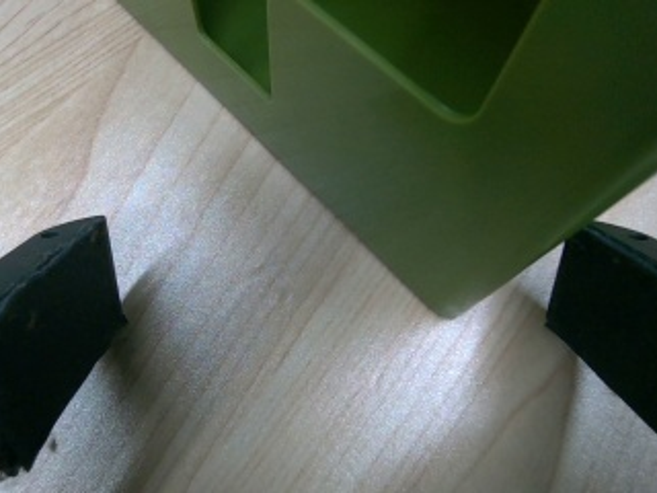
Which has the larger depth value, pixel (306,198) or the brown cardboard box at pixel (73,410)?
Brown cardboard box not found
